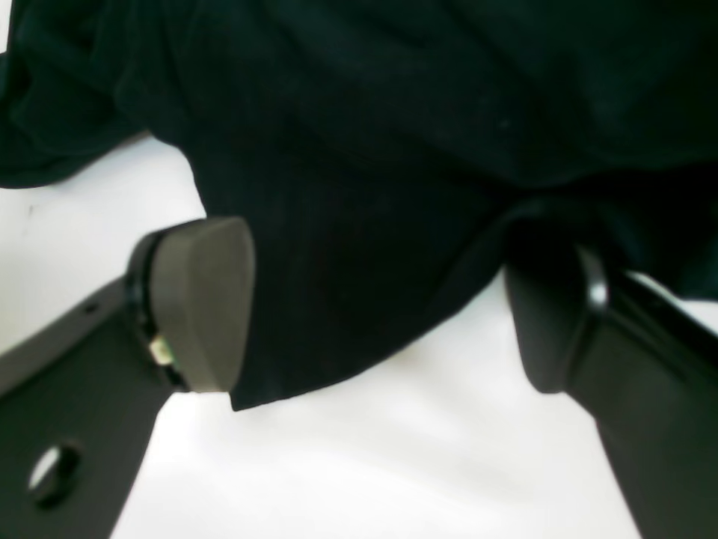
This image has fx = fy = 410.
**Question:** depth of the spot at (597, 513)
Reply in plain English.
**Answer:** Looks like 10.8 cm.

**Question:** What distance is there between the spot at (399, 451) and the spot at (597, 513)? Reply in plain English.
**Answer:** About 6.1 cm, straight-line.

**Question:** How far back from the lens is the spot at (57, 278)? Reply in plain English.
**Answer:** About 28.7 cm.

**Question:** Estimate depth: the spot at (360, 418). Reply in plain English.
**Answer:** Its depth is about 14.9 cm.

**Question:** Where along the depth axis is the spot at (265, 475), counting from the camera? Reply in plain English.
**Answer:** That's 17.1 cm.

**Question:** Could you estimate how far the spot at (399, 451) is from the camera? Reply in plain English.
**Answer:** It's roughly 14.1 cm from the lens.

**Question:** How far away does the spot at (471, 420) sit from the point where this was shot? Reply in plain English.
**Answer:** It's 12.9 cm away.

